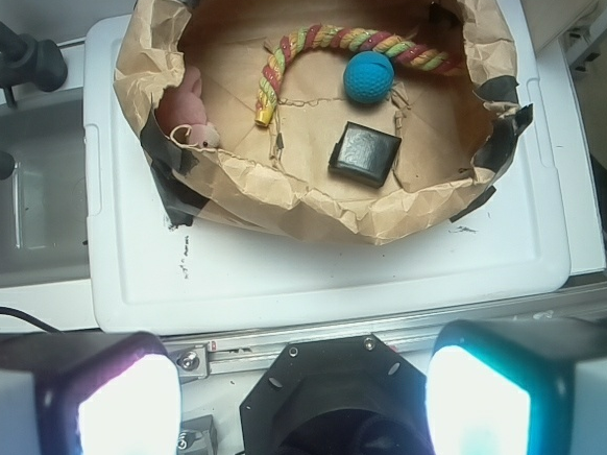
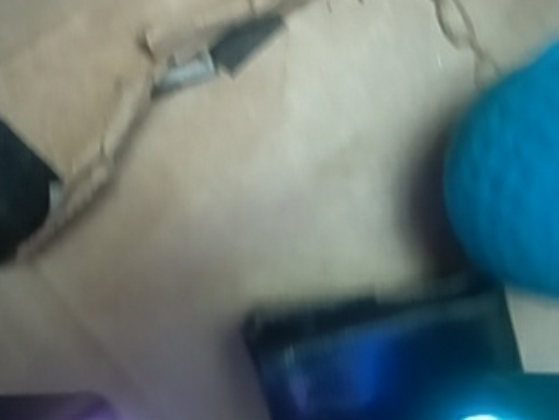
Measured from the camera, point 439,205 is 10.7 cm away.
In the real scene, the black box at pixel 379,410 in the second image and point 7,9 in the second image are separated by 9.2 cm, point to point.
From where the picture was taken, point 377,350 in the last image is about 8.7 cm away.
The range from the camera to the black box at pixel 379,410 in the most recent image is 8.7 cm.
